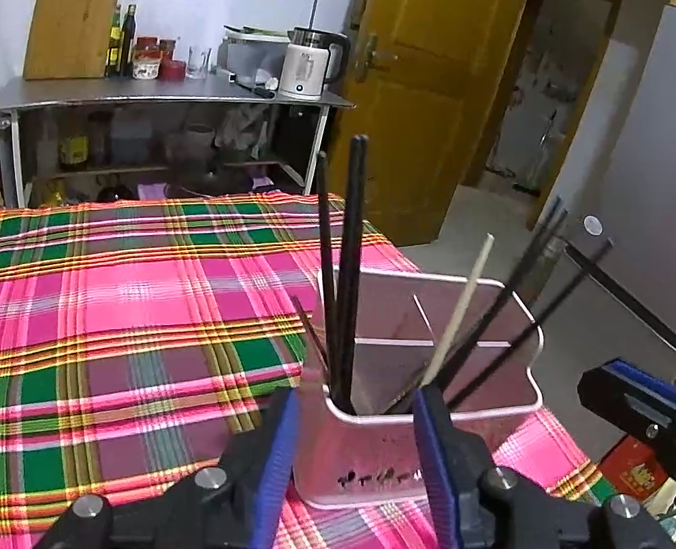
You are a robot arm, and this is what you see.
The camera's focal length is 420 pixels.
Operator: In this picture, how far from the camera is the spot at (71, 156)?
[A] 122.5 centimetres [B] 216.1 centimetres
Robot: A
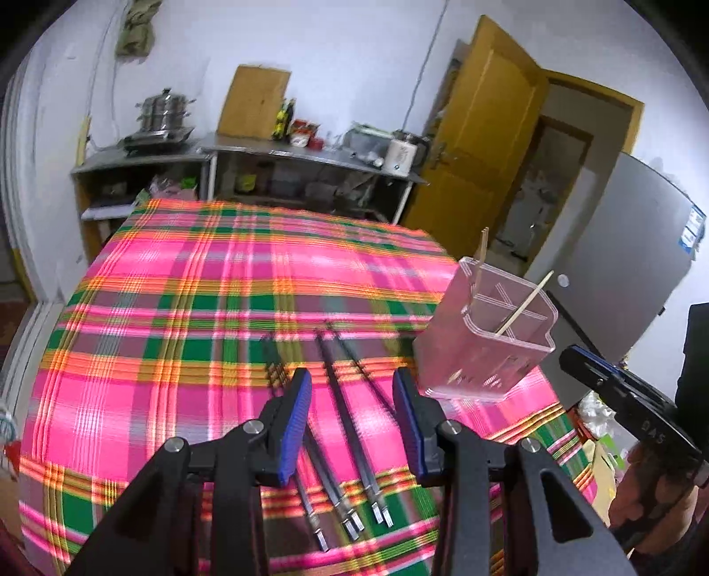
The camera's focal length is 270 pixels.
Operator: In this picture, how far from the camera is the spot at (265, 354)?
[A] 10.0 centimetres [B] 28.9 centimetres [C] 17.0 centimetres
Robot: B
